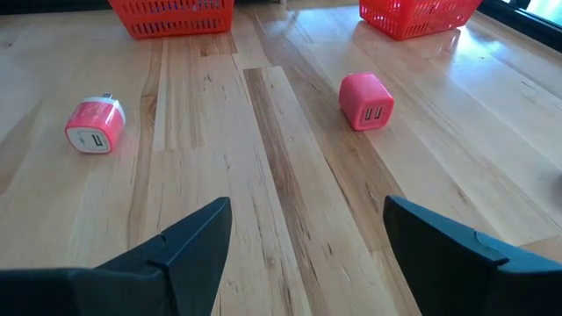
Should a helper move the pink cube at (366, 100) left or right, as seen here, to put it in line with the gripper?
left
To be centred horizontally in the shot, must the pink plug move to the right or to the left?
right
Up or down: which image direction moves the gripper away from the pink cube at (366, 100)?
down
